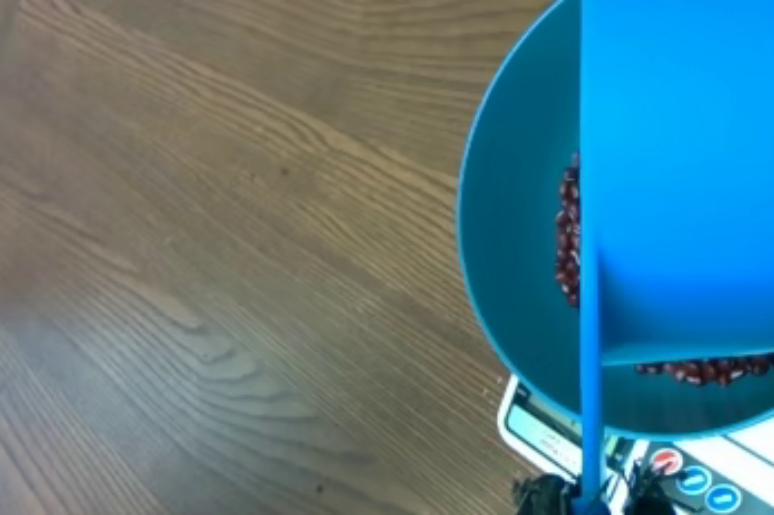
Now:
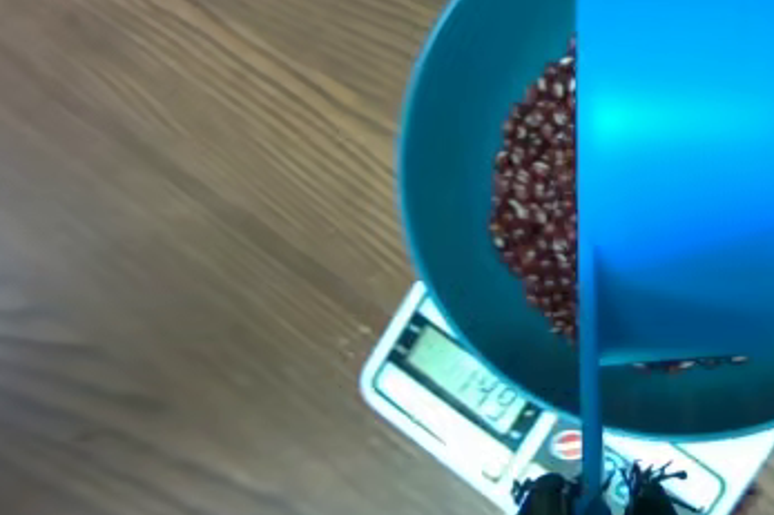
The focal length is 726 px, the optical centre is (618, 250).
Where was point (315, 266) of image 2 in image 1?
[459, 332]
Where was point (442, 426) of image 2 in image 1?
[564, 457]
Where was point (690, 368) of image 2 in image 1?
[741, 377]
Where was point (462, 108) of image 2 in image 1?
[514, 184]
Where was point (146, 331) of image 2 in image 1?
[351, 401]
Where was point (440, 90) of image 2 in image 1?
[489, 174]
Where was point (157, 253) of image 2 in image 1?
[353, 339]
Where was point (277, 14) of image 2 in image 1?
[413, 135]
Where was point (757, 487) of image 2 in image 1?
out of view
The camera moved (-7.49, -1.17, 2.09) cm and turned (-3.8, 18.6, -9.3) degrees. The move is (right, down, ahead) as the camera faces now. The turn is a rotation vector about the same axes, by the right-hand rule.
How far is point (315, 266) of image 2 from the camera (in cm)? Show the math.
Match in image 1: (459, 332)
Lens distortion: small
Corrected for the turn = (459, 332) rotated by (3.8, -18.6, 9.3) degrees = (176, 240)
Parallax in x = 176 - 315 = -139 px
Pixels from centre = 176 - 618 = -442 px
Depth = (focal length * move right - pixels from centre * move ahead) / parallax = (726 * (-7.49) - (-442) * 2.09) / (-139) = (-5437.74 - (-923.78)) / (-139) = -4513.96 / (-139) = 32.5 cm
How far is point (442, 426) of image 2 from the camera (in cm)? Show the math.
Match in image 1: (564, 457)
Lens distortion: small
Corrected for the turn = (564, 457) rotated by (3.8, -18.6, 9.3) degrees = (283, 389)
Parallax in x = 283 - 442 = -159 px
Pixels from centre = 283 - 618 = -335 px
Depth = (focal length * move right - pixels from centre * move ahead) / parallax = (726 * (-7.49) - (-335) * 2.09) / (-159) = (-5437.74 - (-700.15)) / (-159) = -4737.59 / (-159) = 29.8 cm
